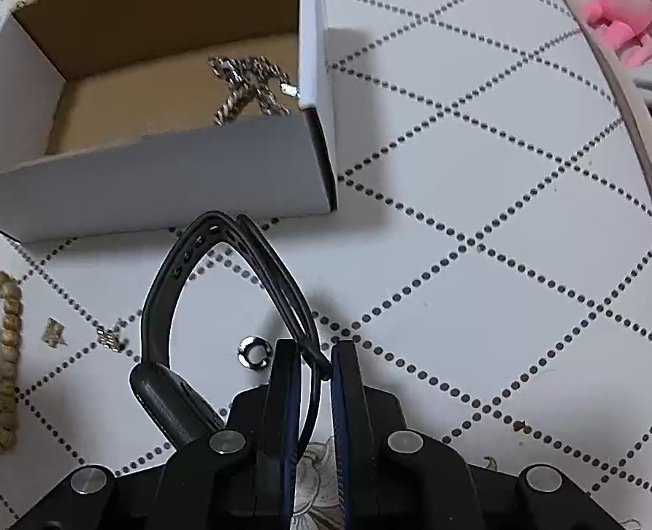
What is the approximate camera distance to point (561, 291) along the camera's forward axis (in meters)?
0.165

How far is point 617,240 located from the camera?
0.167m

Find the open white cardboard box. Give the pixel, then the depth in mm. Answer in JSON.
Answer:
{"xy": [143, 188], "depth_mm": 159}

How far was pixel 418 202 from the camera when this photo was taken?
0.186 meters

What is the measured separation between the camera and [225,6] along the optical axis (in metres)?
0.204

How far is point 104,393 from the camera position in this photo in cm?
17.6

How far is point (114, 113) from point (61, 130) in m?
0.038

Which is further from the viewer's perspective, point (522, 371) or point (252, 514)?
point (522, 371)

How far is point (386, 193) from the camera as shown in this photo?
0.189m

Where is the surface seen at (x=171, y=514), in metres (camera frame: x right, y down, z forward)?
(-0.024, 0.039, 0.060)

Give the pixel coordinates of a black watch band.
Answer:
(158, 315)

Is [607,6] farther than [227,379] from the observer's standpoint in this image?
Yes

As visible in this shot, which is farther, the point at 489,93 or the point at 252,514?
the point at 489,93

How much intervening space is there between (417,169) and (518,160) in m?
0.047

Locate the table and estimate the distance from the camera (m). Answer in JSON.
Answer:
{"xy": [464, 217], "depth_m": 0.181}

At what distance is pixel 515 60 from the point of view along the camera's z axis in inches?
8.02

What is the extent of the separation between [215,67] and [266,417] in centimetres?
19.1

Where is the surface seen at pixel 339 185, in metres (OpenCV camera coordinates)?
(0.006, -0.034, 0.193)

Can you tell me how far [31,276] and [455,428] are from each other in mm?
212

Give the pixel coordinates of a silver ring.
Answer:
[254, 350]

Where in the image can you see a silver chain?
[249,93]

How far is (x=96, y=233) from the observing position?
19.9 centimetres
